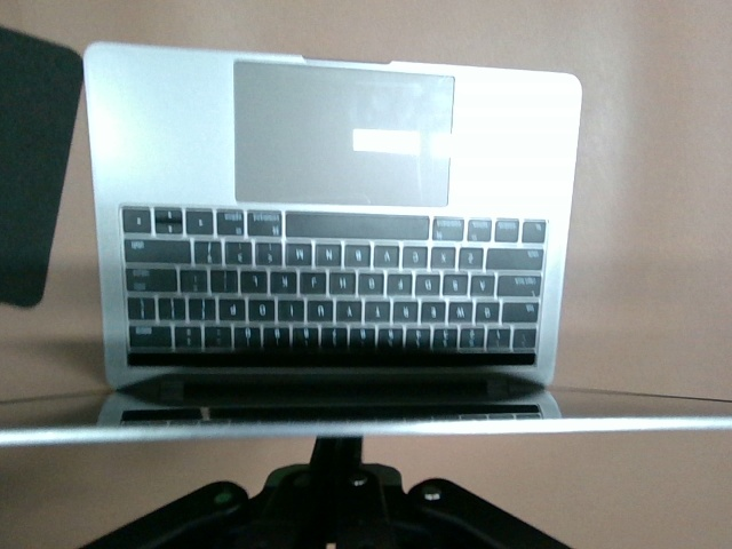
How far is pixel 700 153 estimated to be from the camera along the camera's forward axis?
0.304m

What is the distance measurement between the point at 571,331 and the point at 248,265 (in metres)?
0.228

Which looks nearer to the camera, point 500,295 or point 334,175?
point 334,175

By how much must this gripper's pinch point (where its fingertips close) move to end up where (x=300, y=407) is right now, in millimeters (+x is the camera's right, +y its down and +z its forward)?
(-36, 23, 130)

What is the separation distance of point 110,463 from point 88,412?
0.141 feet

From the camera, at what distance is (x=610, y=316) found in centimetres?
31.7

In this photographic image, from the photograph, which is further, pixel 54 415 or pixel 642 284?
pixel 642 284

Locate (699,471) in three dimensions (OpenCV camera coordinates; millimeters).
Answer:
(258, 151, 344)

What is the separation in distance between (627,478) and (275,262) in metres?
0.312

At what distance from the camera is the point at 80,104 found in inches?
10.38

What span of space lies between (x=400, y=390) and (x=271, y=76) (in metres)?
0.219

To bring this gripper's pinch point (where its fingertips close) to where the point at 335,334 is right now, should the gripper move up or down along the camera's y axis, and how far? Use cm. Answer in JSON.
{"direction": "up", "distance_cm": 2.6}

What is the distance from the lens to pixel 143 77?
0.260 metres

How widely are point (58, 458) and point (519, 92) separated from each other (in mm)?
389

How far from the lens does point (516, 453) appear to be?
0.327 m

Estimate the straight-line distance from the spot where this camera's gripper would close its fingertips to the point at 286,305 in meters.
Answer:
0.139

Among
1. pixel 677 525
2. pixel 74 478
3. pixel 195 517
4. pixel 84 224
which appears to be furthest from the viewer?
pixel 677 525

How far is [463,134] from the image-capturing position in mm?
284

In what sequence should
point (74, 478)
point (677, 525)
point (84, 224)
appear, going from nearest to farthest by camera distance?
point (84, 224), point (74, 478), point (677, 525)

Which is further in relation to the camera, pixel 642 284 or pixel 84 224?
pixel 642 284

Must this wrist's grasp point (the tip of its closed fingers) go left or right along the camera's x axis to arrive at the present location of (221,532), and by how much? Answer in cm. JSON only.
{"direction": "left", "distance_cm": 2.5}

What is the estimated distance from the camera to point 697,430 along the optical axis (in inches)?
13.31

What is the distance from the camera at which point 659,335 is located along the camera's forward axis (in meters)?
0.323

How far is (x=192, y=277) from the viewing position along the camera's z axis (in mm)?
279

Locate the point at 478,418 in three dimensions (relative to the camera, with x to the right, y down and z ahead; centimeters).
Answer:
(7.3, 9.3, 29.6)

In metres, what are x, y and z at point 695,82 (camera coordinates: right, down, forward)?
(0.219, -0.132, 0.295)

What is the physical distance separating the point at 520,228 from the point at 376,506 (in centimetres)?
23.4
